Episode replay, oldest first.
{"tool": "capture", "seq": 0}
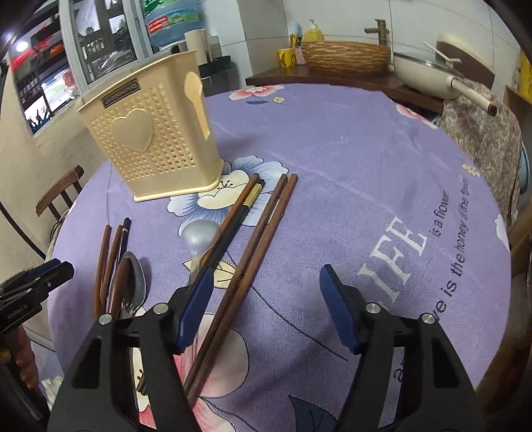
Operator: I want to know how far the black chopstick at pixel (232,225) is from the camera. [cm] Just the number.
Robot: 18.7
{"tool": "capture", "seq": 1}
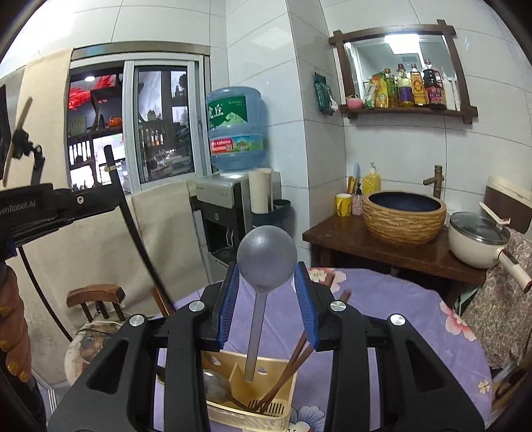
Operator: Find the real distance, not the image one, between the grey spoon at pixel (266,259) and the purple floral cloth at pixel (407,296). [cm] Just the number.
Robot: 49.0
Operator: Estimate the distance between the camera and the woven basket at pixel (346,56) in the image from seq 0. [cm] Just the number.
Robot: 51.4
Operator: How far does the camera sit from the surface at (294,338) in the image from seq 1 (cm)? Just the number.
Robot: 36.0
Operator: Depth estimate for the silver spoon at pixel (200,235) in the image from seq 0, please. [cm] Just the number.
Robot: 17.9
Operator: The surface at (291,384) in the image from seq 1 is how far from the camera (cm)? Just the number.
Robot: 14.8
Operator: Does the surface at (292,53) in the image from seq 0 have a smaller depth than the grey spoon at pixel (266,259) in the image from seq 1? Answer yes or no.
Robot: no
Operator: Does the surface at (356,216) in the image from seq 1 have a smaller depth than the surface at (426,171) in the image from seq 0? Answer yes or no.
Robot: no
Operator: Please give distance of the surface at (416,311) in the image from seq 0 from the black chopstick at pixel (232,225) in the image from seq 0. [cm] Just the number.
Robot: 17.0
